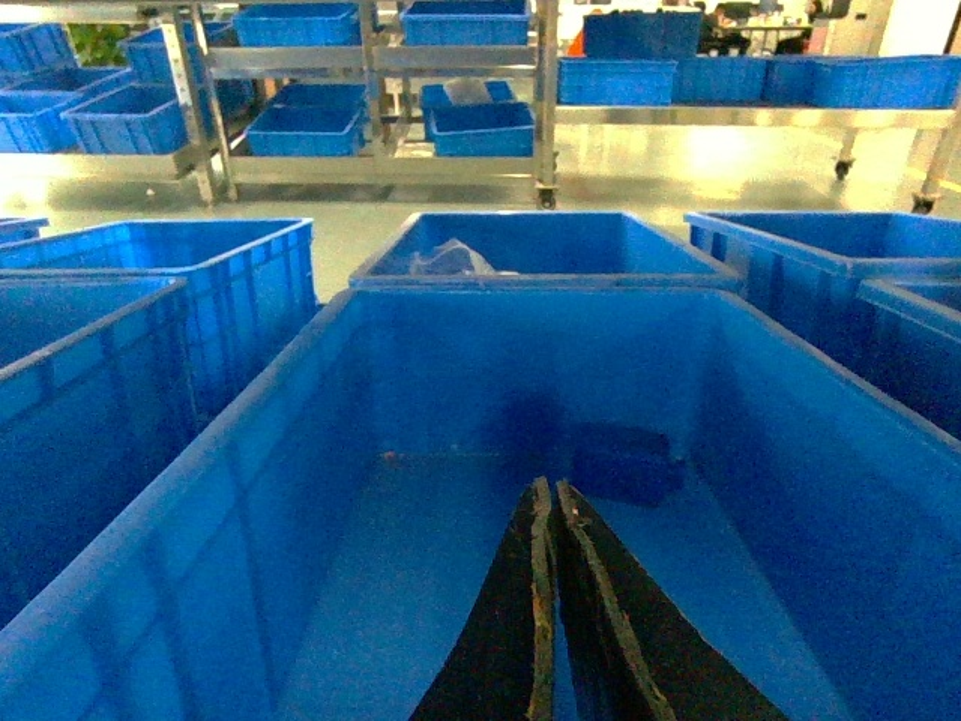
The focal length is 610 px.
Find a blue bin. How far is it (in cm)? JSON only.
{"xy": [622, 239], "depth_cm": 92.3}
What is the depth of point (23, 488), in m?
0.34
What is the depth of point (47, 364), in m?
0.36
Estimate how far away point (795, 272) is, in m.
0.62
